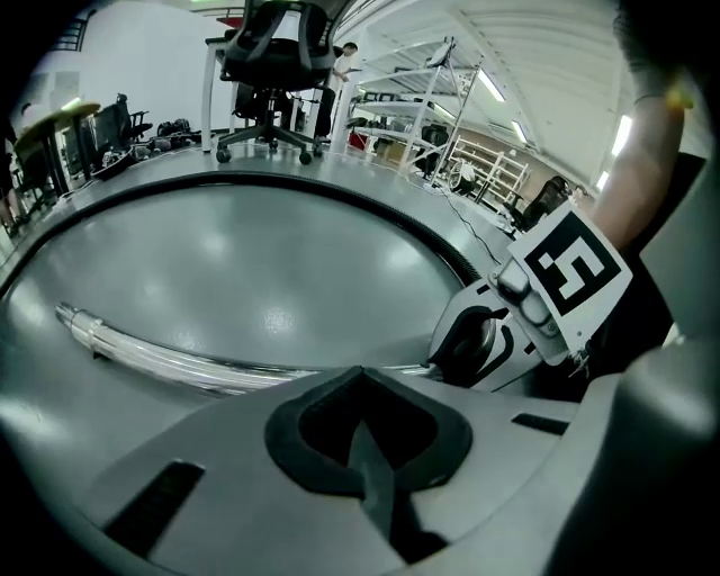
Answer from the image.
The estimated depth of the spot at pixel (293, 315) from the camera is 202 millimetres.
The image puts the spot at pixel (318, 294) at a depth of 234 millimetres.
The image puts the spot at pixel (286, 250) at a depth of 276 millimetres.
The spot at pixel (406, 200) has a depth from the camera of 665 millimetres.
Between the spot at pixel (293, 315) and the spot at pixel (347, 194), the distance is 403 millimetres.
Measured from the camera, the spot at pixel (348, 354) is 187 millimetres away.
